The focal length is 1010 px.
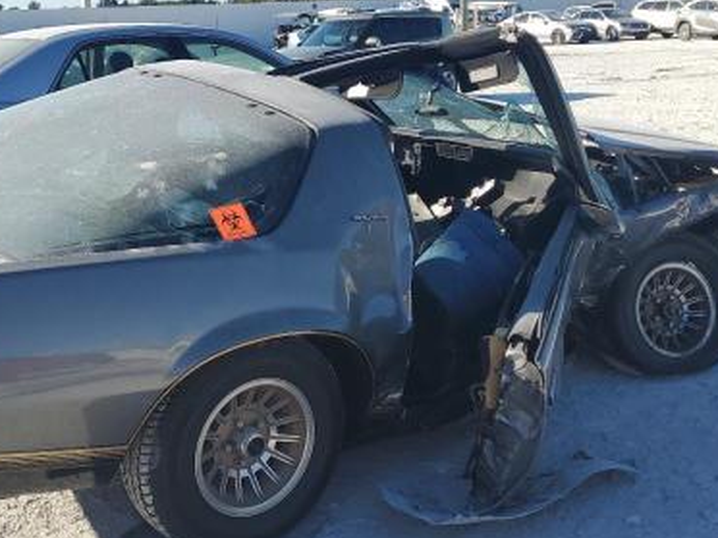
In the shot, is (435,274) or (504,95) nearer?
(435,274)

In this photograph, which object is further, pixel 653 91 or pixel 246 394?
pixel 653 91

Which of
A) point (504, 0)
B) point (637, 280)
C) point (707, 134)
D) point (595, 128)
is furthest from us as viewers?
point (504, 0)

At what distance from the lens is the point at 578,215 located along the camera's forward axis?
4.06 m

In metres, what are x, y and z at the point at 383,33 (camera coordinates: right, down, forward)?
(0.39, -3.94, 17.15)

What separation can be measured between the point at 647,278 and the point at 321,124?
2054 mm

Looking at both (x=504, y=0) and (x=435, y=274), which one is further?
(x=504, y=0)

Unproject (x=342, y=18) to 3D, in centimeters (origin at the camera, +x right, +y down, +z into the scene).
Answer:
(-30, -443, 1803)

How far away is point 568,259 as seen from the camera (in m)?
3.83

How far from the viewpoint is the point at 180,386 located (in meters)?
2.91

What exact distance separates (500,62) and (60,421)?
225 cm

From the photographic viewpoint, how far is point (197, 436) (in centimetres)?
297

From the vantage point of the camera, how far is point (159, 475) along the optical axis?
2930mm

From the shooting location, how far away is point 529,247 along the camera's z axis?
14.1 feet

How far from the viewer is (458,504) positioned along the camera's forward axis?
3575mm

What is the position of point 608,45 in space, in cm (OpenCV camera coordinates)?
(934, -839, 3913)

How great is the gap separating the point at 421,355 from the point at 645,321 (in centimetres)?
147

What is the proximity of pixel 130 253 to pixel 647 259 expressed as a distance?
2693 millimetres

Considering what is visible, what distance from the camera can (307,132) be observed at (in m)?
3.34

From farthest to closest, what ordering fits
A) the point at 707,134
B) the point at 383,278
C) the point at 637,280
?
the point at 707,134, the point at 637,280, the point at 383,278

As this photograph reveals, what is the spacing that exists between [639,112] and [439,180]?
11.7 m

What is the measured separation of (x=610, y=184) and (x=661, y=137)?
952 mm

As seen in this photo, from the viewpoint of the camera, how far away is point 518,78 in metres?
4.11
